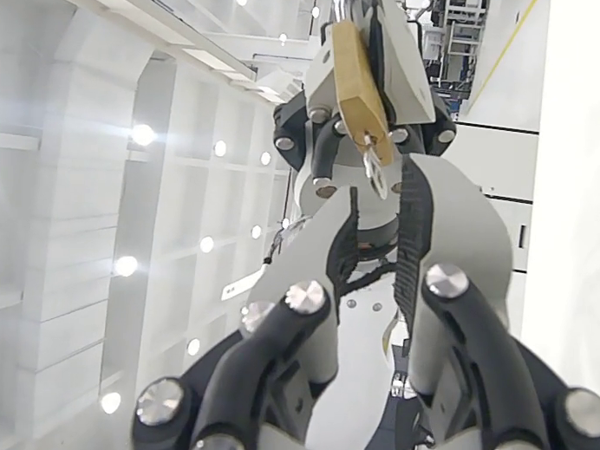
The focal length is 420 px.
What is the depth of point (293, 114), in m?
0.19
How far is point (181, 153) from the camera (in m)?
4.49
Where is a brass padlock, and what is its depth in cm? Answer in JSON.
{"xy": [356, 84], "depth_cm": 13.3}
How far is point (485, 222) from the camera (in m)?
0.10
